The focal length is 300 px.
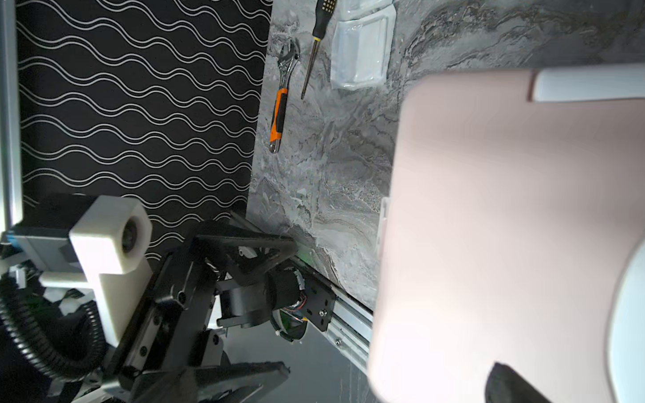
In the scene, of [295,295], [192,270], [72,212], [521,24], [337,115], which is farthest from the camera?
[295,295]

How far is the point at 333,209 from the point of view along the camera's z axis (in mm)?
501

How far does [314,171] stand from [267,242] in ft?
0.959

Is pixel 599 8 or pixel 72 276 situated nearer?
pixel 72 276

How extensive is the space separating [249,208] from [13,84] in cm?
42.5

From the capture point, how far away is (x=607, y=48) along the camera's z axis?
0.248m

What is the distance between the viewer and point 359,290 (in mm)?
457

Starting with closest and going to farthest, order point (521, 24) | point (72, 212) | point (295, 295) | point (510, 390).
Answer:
point (510, 390), point (72, 212), point (521, 24), point (295, 295)

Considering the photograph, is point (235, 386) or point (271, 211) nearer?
point (235, 386)

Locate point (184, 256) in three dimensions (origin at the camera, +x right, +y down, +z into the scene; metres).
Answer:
(-0.108, 0.041, 0.244)

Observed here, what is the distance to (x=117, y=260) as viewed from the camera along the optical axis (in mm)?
180

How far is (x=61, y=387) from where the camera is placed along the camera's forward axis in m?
0.206

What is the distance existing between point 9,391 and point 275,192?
47.9 cm

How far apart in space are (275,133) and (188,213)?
11.65 inches

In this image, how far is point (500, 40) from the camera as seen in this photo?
0.313m

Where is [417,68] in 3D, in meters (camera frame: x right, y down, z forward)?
(0.124, -0.161, 0.387)

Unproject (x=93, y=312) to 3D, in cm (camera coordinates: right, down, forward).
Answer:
(-14.7, 6.8, 20.3)

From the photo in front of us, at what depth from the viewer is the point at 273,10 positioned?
648 mm

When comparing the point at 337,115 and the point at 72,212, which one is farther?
the point at 337,115

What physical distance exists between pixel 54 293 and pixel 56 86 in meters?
0.514

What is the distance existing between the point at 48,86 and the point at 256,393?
63.0 cm

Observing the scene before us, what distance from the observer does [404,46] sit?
15.84 inches

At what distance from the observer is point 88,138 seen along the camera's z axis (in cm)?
60.4
